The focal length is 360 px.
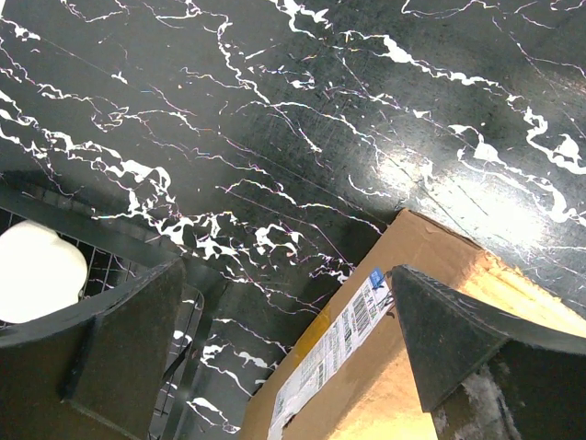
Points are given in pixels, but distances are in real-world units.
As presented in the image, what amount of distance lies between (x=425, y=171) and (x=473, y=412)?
0.240m

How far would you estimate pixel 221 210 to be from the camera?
32.9 cm

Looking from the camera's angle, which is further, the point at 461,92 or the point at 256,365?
the point at 256,365

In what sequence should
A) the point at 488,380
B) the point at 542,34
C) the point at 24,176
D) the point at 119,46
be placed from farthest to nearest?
the point at 24,176
the point at 119,46
the point at 542,34
the point at 488,380

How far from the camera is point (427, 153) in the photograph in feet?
0.977

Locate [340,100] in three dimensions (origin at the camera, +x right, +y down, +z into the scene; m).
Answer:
(0.040, -0.100, 0.302)

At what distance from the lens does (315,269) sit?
1.061 ft

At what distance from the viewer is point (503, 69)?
0.282m

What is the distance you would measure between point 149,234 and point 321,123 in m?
0.191

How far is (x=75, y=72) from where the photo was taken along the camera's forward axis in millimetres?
333

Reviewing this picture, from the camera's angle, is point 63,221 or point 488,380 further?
point 63,221

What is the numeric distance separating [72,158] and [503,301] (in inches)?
14.63

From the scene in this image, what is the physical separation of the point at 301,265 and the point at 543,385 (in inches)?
10.41

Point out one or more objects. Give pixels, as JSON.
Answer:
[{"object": "box", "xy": [403, 367]}]

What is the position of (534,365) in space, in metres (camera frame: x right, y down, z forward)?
(0.045, 0.027, 0.066)

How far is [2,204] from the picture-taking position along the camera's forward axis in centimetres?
28.3

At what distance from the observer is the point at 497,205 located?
0.968ft

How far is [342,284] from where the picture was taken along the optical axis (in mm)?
318
